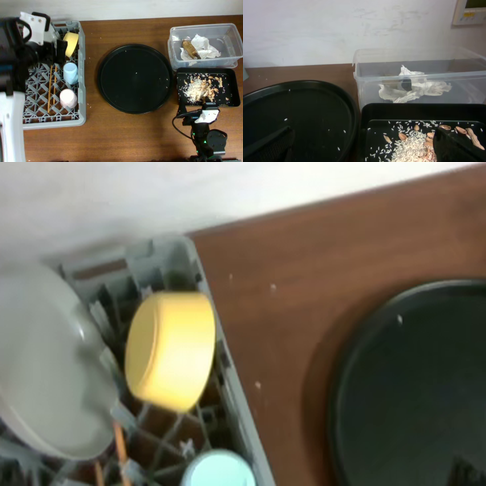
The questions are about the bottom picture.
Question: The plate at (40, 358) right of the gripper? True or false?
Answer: false

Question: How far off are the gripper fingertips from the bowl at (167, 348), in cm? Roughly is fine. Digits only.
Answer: 28

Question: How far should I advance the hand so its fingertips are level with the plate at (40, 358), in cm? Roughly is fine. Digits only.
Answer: 26

